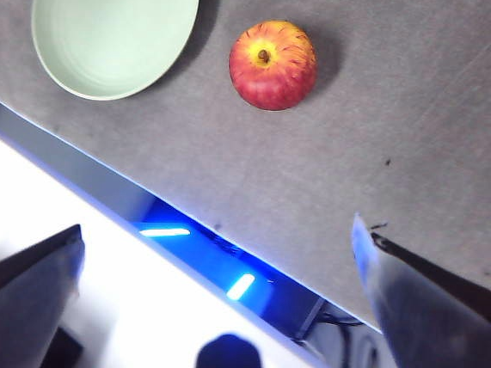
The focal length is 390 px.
Operator: When the plate near [114, 20] is moved to the apple, does it go right or left in the photo? Format: JSON
Robot: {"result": "right"}
Operator: fingertips past the apple after moving the gripper 8.6 cm forward? Format: JSON
Robot: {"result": false}
